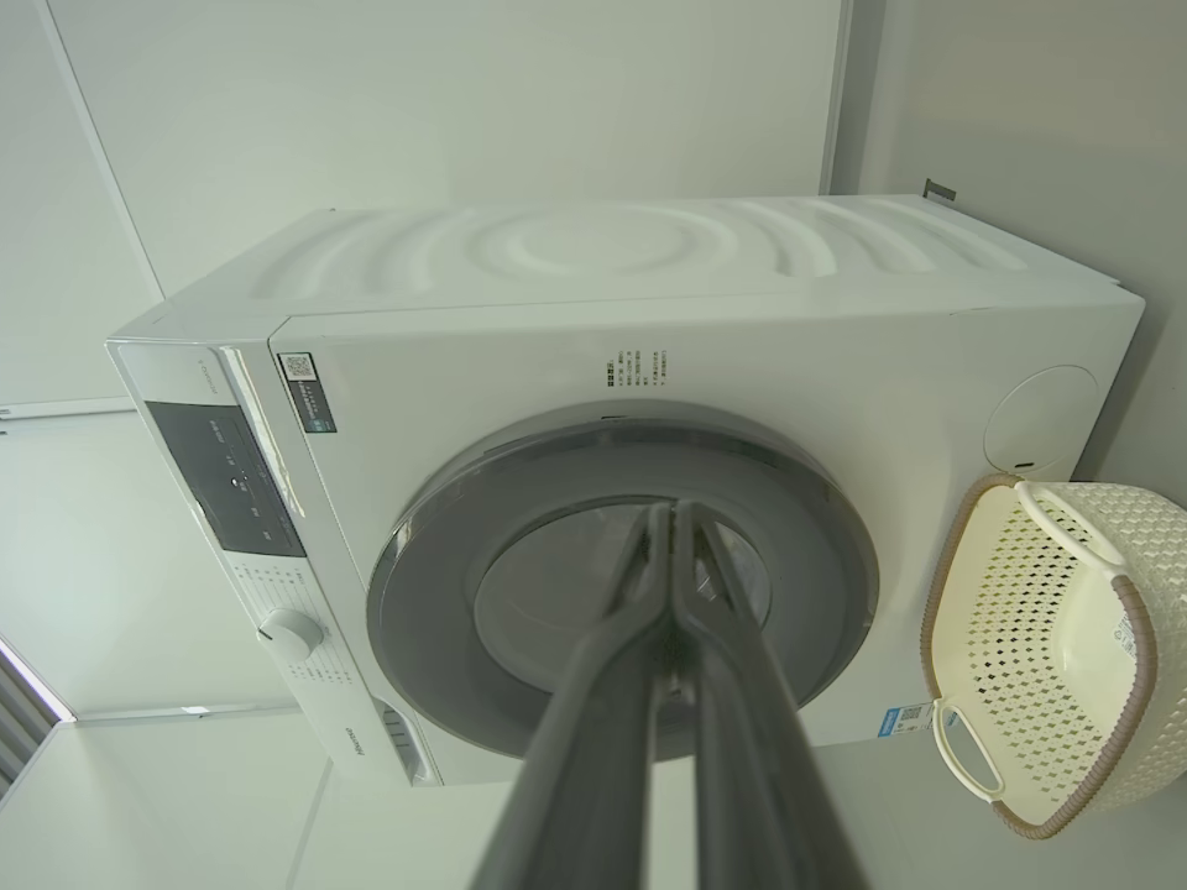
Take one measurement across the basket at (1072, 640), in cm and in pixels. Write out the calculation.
Physical size: about 30.2 cm
Edge pixels: (959, 779), (1180, 508)
Apparent size = sqrt((1180 - 959)^2 + (779 - 508)^2) = 350 px
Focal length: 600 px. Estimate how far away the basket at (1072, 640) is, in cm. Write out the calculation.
Distance = focal length * physical size / apparent size = 600 * 30.2 / 350 = 51.8 cm
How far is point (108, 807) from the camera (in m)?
1.203
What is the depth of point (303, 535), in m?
0.470
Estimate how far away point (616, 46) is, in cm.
83.7
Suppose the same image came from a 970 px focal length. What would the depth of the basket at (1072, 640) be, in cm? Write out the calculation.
Distance = focal length * physical size / apparent size = 970 * 30.2 / 350 = 83.7 cm
